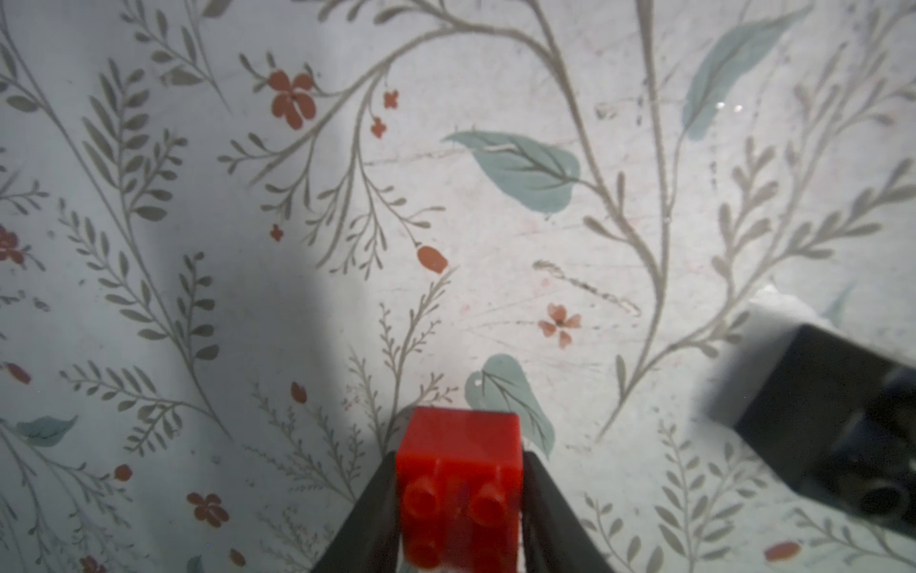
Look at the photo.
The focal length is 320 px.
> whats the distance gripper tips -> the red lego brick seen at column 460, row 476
The red lego brick seen at column 460, row 476 is 0.6 inches away.
